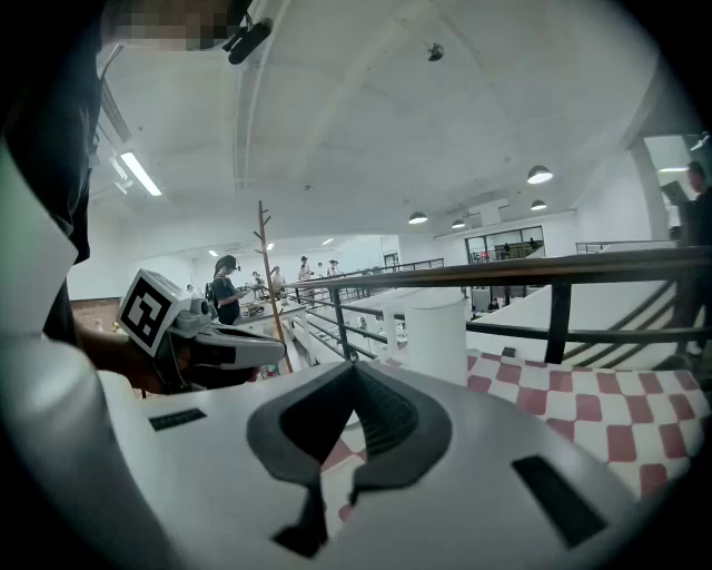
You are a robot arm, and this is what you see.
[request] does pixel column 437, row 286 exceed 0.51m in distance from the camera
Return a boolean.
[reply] True
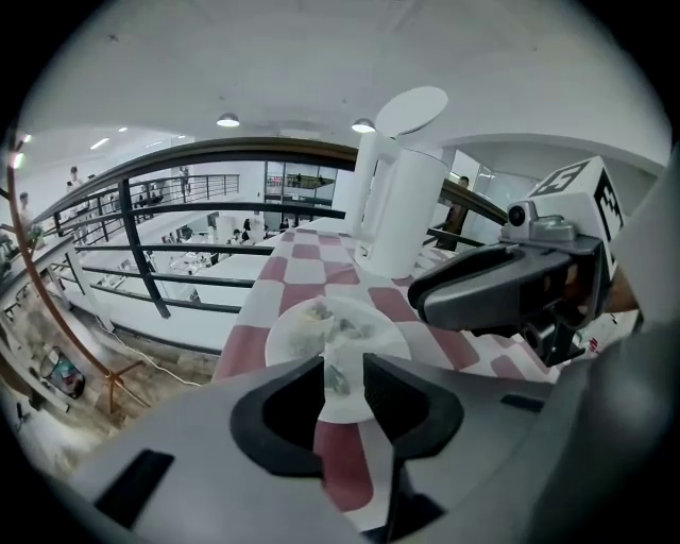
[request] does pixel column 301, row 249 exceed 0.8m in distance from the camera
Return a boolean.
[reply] False
